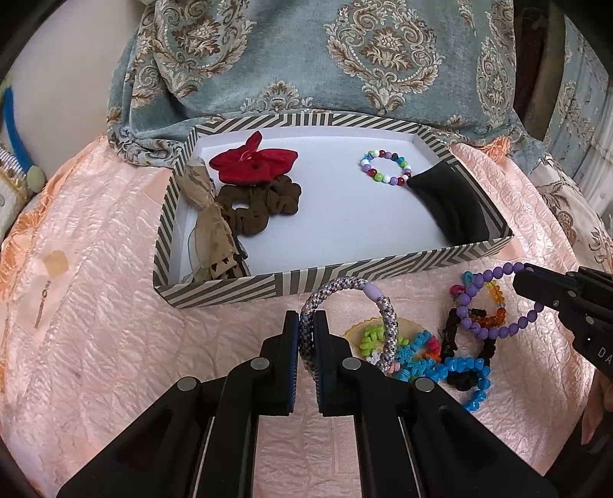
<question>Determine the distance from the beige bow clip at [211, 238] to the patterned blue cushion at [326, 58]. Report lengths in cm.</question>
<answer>About 33 cm.</answer>
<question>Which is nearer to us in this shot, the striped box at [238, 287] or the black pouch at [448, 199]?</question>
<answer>The striped box.</answer>
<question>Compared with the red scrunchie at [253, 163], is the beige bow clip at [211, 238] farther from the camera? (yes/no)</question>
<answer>No.</answer>
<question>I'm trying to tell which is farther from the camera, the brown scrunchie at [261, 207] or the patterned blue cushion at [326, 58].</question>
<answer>The patterned blue cushion.</answer>
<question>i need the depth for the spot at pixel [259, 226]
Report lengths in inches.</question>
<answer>About 7 in.</answer>
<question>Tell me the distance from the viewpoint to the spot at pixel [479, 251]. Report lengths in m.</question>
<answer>About 0.18 m.</answer>
